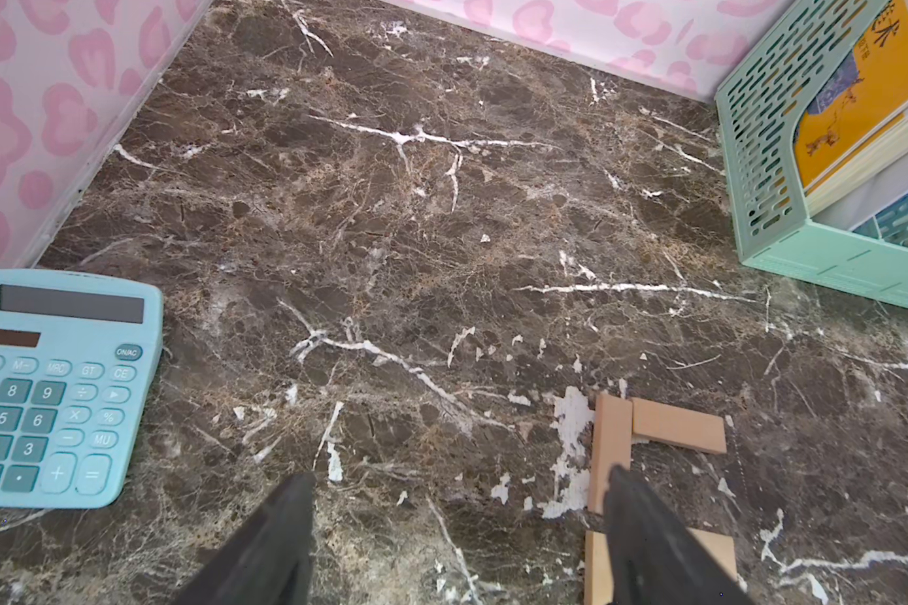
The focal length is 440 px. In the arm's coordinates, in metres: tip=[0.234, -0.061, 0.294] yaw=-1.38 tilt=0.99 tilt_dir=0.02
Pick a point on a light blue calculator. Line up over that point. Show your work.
Light blue calculator: pixel (40, 392)
Spot straight below the gripper: (369, 501)
Error right in the image ~ -0.228 m
Error up in the image ~ 0.061 m
Image right, in the arm's axes = (cos(yaw), sin(yaw)) = (cos(-1.38), sin(-1.38)) = (0.190, -0.982)
Image up, in the arm's axes = (-sin(yaw), cos(yaw)) = (0.982, 0.190)
Move = error right * image right + error up * image up = -0.228 * (0.190, -0.982) + 0.061 * (0.982, 0.190) = (0.017, 0.235) m
New position = tip + move = (0.234, -0.061) + (0.017, 0.235) = (0.251, 0.174) m
Length of the move = sqrt(0.017**2 + 0.235**2) = 0.236 m
Lined up to begin with (within 0.02 m)? 0.236 >= 0.02, so no
